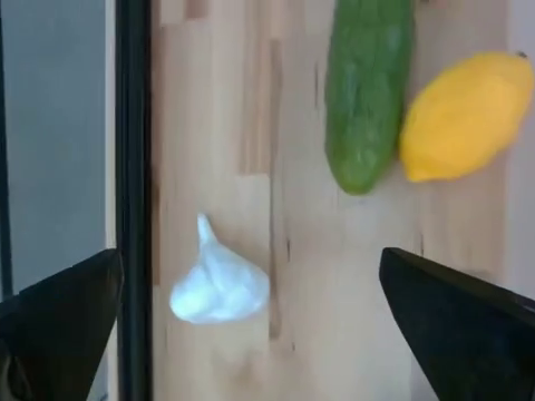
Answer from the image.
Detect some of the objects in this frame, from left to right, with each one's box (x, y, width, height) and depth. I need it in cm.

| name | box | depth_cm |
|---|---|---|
| white garlic bulb | [169, 214, 101, 110] | 20.8 |
| green cucumber | [325, 0, 90, 195] | 18.3 |
| yellow lemon | [399, 51, 136, 131] | 16.2 |

